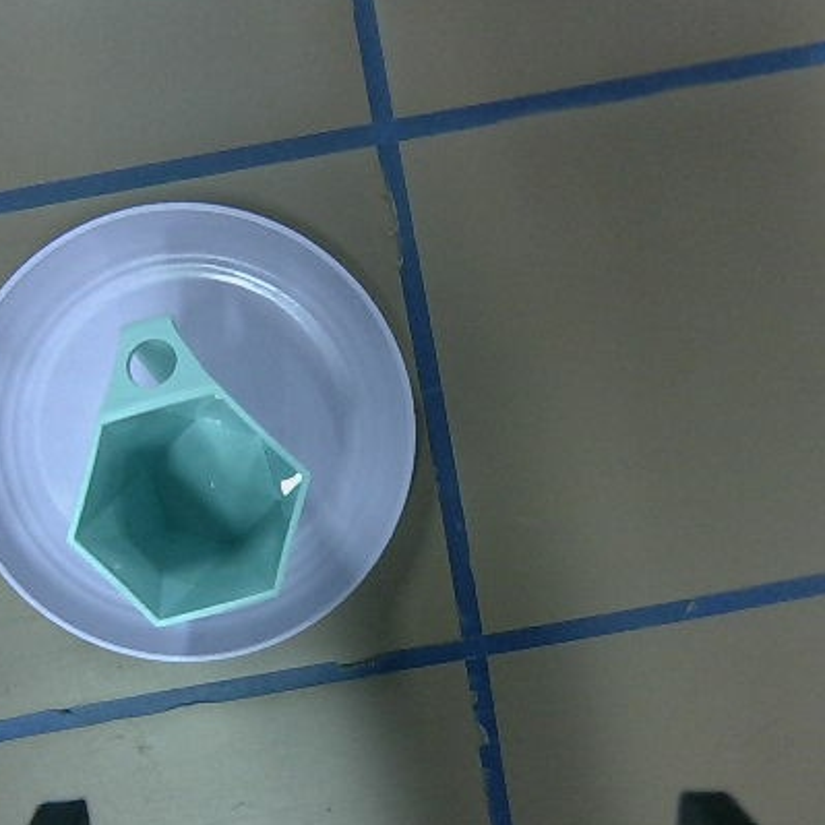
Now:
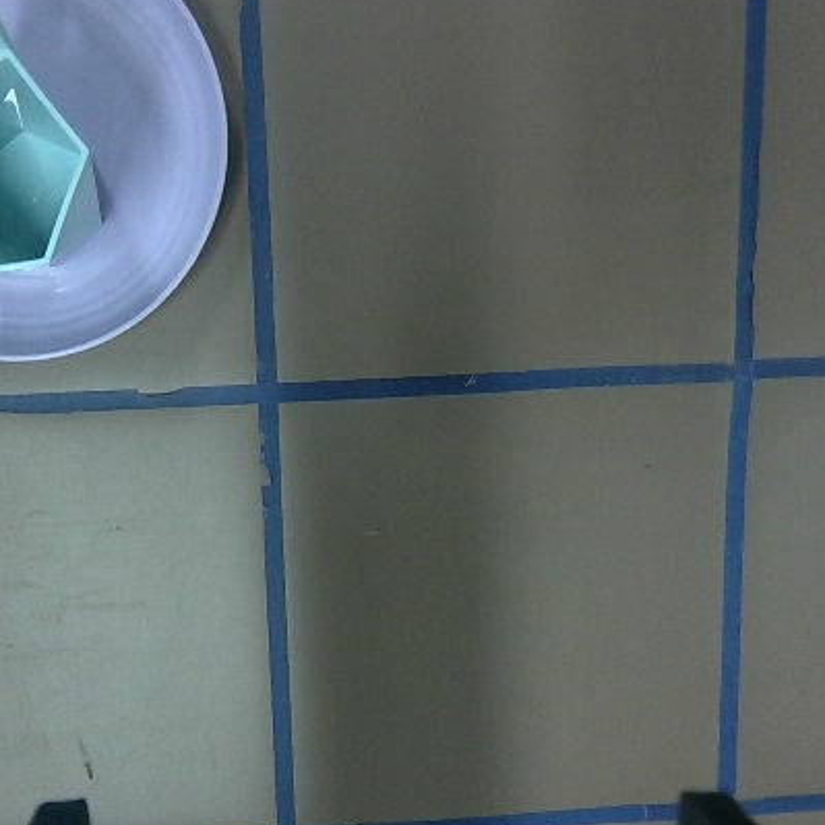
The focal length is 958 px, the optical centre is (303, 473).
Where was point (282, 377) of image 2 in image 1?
[487, 628]
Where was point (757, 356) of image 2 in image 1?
out of view
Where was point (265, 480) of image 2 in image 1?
[482, 740]
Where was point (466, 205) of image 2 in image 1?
[659, 426]
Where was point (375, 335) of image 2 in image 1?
[580, 573]
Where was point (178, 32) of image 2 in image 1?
[346, 302]
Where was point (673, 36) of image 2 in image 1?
out of view
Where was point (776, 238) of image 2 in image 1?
out of view
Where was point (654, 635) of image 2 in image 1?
out of view
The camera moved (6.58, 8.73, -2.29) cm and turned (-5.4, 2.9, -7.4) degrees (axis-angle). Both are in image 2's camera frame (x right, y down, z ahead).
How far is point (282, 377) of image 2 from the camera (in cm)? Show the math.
Match in image 1: (487, 628)
Lens distortion: small
With the camera's turn undone = (487, 628) rotated by (5.4, -2.9, 7.4) degrees = (420, 555)
Parallax in y = 555 - 377 = 178 px
Pixels from centre = 555 - 473 = 82 px
Depth = (focal length * move down - pixels from centre * move ahead) / parallax = (958 * 8.73 - 82 * (-2.29)) / 178 = (8363.34 - (-187.78)) / 178 = 8551.12 / 178 = 48.0 cm
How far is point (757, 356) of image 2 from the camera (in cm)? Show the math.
Match in image 1: out of view, so can't triangulate
Depth by eye ~ 48.3 cm
